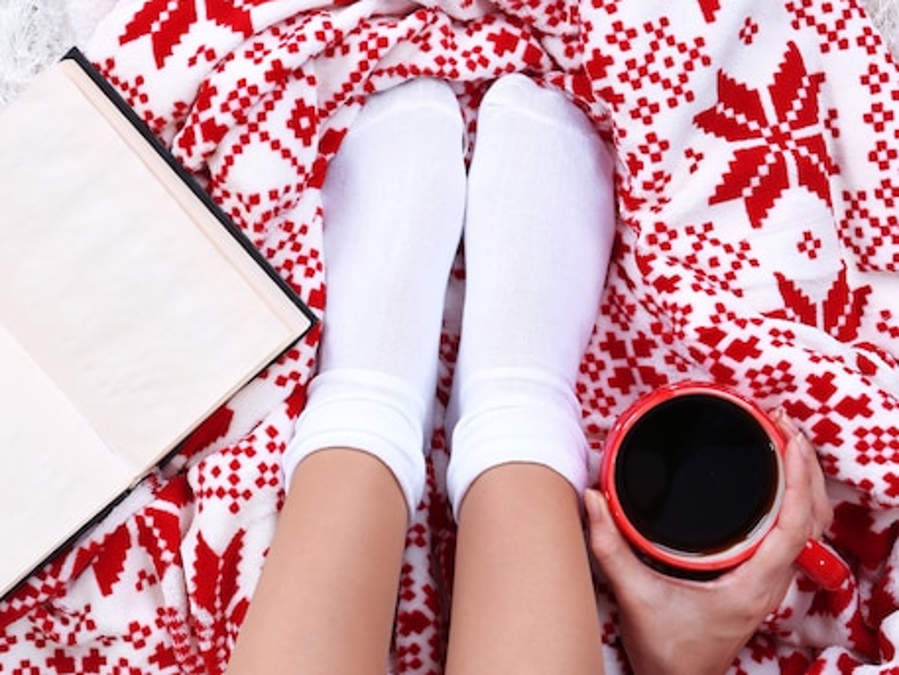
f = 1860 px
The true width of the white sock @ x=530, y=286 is 3.1 inches.
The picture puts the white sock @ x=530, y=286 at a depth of 42.5 inches.
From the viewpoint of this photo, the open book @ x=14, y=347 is 41.0 inches away.
